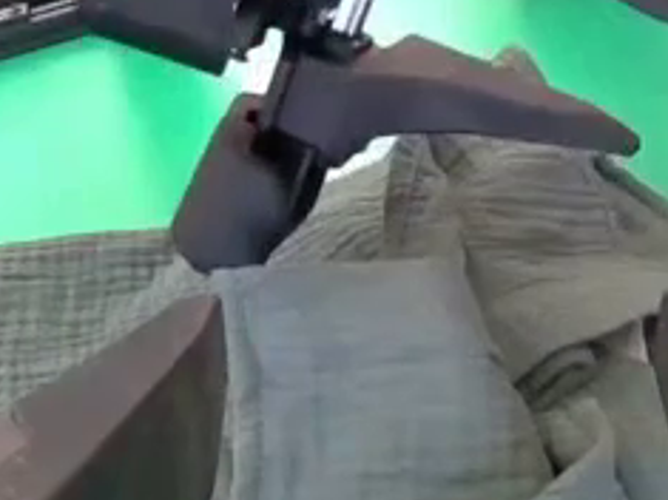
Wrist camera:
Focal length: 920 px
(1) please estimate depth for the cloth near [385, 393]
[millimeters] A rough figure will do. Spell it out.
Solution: two hundred fifty-four millimetres
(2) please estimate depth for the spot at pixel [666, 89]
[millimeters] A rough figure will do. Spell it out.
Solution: four hundred sixteen millimetres
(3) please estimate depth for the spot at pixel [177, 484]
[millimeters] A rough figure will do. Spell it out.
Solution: eighty-six millimetres
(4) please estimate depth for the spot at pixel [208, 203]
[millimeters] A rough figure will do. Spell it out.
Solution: two hundred sixty-two millimetres
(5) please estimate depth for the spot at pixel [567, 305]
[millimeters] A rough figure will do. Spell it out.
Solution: two hundred sixty-three millimetres
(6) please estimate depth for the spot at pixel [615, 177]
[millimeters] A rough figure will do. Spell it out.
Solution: three hundred forty-eight millimetres
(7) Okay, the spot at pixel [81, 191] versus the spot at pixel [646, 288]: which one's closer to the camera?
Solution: the spot at pixel [646, 288]
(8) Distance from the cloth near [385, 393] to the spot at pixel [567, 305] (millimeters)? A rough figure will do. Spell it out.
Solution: fifty-eight millimetres
